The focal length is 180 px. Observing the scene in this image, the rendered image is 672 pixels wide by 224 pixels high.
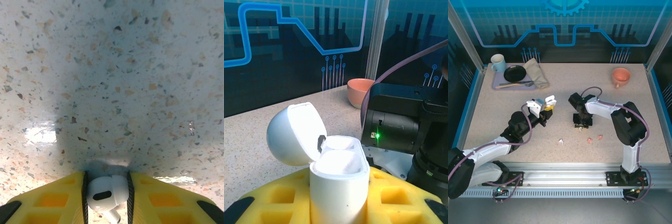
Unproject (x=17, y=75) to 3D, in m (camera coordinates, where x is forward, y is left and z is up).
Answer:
(0.071, 0.038, 0.014)

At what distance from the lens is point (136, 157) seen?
0.086m

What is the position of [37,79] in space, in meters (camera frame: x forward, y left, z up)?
(0.071, 0.029, 0.013)

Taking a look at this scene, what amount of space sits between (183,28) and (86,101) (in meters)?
0.044

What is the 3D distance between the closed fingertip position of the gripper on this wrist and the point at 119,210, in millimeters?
24

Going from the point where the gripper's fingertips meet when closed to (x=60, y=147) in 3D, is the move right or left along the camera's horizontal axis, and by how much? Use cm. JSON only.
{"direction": "left", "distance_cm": 2.2}

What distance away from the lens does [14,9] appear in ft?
0.199

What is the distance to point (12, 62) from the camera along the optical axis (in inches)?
2.69

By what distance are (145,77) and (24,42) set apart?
46mm

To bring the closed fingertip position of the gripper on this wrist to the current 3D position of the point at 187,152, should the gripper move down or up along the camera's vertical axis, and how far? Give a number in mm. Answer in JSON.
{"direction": "up", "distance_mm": 17}

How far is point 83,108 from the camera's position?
76 mm

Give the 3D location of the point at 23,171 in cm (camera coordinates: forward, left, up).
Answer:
(9.2, 4.6, -3.1)

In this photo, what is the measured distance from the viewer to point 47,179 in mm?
94

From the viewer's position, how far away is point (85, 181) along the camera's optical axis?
0.079 metres

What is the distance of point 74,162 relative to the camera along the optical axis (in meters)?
0.088

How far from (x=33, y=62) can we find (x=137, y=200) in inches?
2.49

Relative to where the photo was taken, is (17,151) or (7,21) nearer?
(7,21)

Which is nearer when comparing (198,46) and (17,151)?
(198,46)

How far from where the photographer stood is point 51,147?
85 mm

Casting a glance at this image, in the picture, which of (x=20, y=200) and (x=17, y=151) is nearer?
(x=20, y=200)

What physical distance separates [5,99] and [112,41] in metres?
0.050

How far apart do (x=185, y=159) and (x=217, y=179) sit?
0.021 metres

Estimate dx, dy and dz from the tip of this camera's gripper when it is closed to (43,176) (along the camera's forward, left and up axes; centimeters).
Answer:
(0.0, 3.4, 0.2)

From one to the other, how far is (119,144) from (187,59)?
0.146 ft

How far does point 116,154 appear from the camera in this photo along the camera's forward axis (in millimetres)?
86
